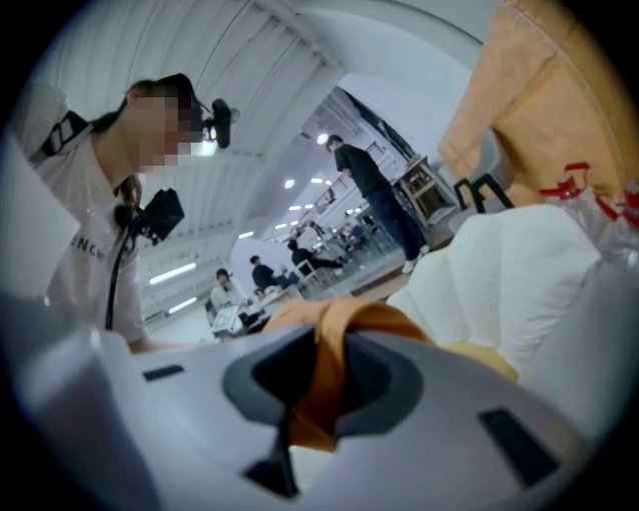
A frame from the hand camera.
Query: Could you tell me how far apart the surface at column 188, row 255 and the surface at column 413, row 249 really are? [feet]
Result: around 15.2 ft
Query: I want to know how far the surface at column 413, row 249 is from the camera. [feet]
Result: around 4.4 ft
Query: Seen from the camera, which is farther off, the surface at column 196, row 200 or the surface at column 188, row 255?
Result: the surface at column 188, row 255
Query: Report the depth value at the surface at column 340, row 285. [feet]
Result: around 8.0 ft
